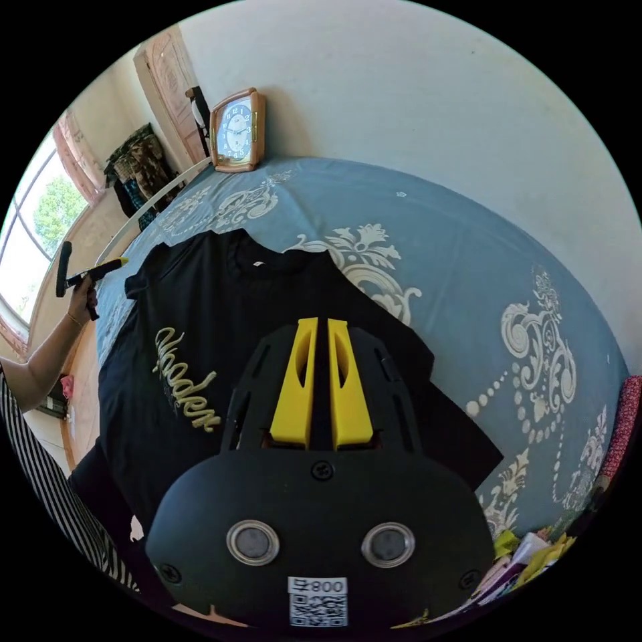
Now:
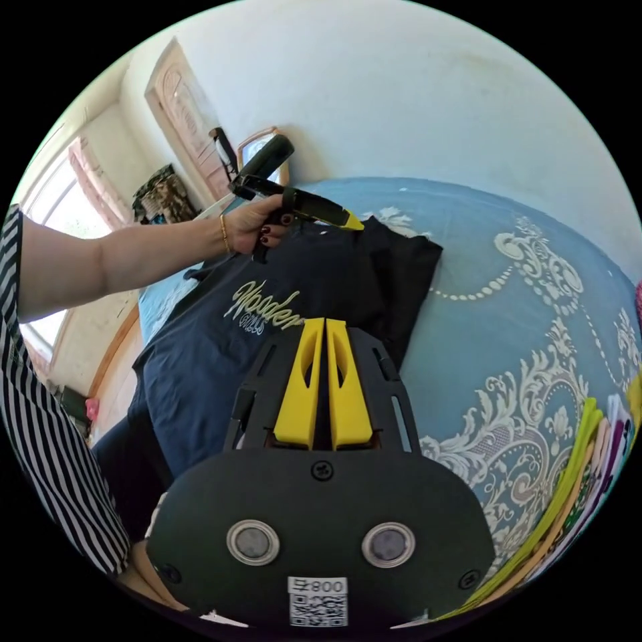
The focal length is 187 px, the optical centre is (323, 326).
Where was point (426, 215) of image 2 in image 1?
[422, 253]
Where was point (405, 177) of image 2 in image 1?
[408, 175]
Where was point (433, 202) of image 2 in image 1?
[436, 228]
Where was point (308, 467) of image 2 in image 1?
on the gripper
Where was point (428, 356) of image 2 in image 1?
hidden
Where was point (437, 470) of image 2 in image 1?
on the gripper
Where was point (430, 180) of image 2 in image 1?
[439, 187]
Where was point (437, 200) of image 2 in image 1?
[442, 226]
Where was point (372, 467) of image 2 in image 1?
on the gripper
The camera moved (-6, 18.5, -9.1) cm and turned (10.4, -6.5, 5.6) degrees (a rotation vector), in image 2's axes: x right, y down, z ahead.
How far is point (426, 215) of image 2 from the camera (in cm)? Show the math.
In image 1: (422, 253)
Lens distortion: too large to triangulate
Estimated depth ≈ 38.7 cm
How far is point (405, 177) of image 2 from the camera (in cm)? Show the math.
In image 1: (408, 175)
Lens distortion: too large to triangulate
Estimated depth ≈ 54.8 cm
